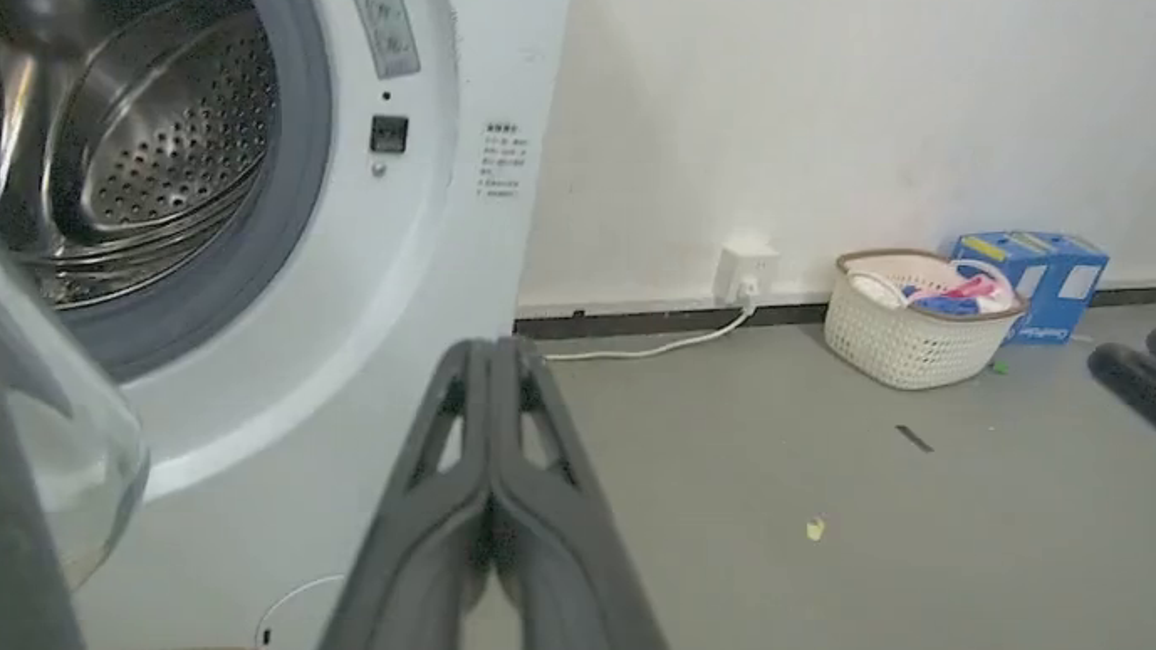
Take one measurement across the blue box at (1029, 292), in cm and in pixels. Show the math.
Actual size: about 21.5 cm
Opposite edges: (1029, 232), (1029, 343)
Apparent size = 343 - 232 = 111 px
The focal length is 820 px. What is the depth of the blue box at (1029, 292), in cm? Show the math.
Distance from the camera = focal length * actual size / apparent size = 820 * 21.5 / 111 = 158.8 cm
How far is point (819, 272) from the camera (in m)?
1.435
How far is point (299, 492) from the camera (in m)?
0.560
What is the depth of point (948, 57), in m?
1.277
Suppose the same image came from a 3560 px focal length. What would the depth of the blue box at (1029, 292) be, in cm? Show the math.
Distance from the camera = focal length * actual size / apparent size = 3560 * 21.5 / 111 = 689.5 cm
